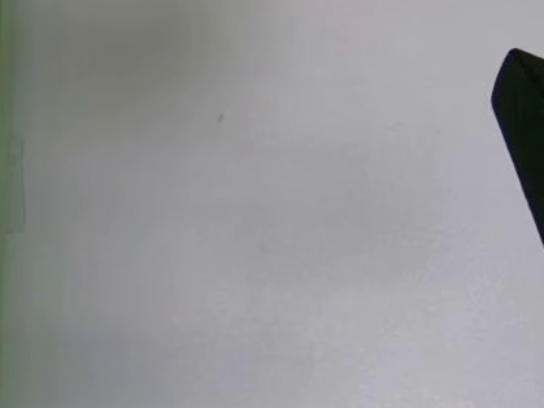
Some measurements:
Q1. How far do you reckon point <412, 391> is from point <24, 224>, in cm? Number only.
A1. 13.1

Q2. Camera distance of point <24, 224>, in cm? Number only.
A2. 26.4

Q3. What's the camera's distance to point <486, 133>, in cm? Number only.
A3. 28.1

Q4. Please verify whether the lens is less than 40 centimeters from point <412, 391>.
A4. yes

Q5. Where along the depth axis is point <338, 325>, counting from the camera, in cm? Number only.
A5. 27.7

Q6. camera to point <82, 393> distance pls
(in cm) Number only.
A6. 26.8

